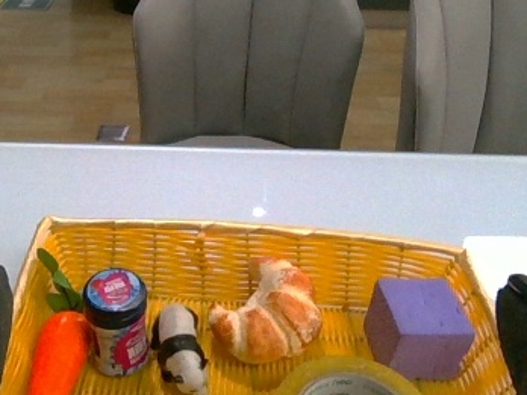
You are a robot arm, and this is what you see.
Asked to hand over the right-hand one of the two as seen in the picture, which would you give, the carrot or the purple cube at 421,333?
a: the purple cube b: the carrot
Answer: a: the purple cube
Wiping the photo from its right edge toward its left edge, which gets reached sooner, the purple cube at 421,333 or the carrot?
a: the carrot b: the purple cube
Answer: b: the purple cube
